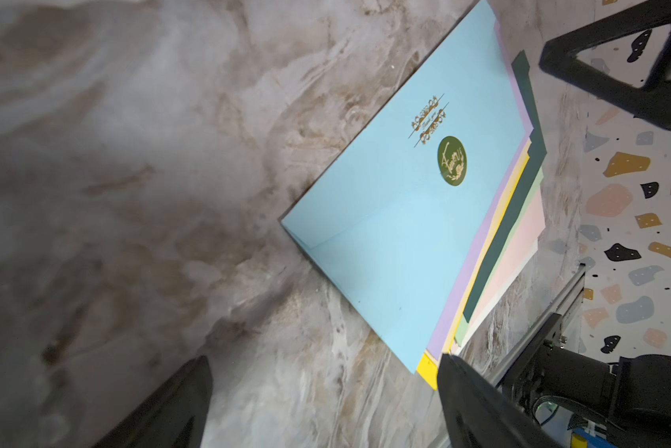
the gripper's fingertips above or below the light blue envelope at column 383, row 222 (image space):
Below.
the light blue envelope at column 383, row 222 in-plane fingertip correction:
0.033 m to the right, then 0.020 m up.
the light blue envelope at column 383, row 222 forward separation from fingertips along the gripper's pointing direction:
0.069 m.
